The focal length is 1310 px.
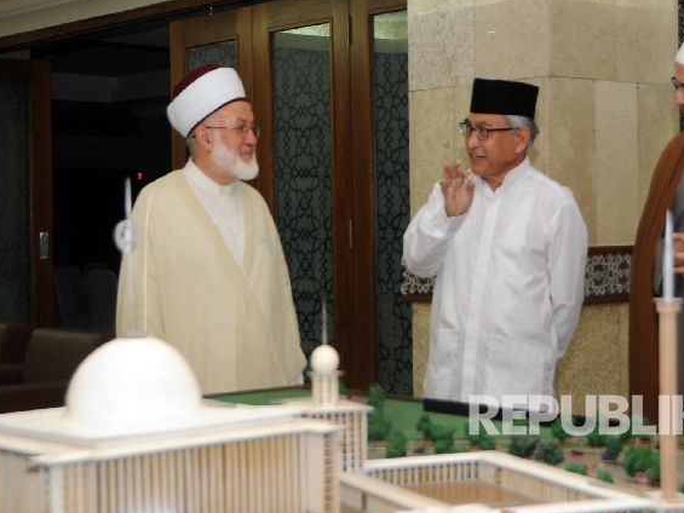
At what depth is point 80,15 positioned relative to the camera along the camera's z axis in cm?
904

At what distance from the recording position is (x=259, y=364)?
13.1 feet

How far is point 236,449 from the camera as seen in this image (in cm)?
193

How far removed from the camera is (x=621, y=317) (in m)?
5.74

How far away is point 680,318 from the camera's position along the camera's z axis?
4.08 metres

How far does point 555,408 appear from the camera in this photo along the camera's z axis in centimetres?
315

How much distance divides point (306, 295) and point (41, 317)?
318cm

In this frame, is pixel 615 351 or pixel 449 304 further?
pixel 615 351

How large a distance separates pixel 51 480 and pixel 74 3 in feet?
25.4

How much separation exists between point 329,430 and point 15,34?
8.30m

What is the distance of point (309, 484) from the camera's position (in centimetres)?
201

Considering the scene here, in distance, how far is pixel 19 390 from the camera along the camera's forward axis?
5370mm

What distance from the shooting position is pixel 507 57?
18.3 feet

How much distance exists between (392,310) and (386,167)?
781mm

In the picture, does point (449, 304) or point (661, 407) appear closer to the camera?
point (661, 407)

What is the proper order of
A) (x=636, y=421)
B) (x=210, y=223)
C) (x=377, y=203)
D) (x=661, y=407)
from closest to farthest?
(x=661, y=407) < (x=636, y=421) < (x=210, y=223) < (x=377, y=203)

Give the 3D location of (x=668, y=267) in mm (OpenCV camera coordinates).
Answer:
(447, 16, 1780)

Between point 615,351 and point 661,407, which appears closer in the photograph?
point 661,407

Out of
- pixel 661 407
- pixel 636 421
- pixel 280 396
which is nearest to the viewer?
pixel 661 407

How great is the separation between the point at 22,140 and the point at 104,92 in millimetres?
6878

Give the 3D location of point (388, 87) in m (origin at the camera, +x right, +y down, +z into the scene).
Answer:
(0.25, -0.92, 7.12)

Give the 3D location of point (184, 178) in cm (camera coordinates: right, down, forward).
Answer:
(-49, -24, 409)

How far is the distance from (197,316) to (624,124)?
253 cm
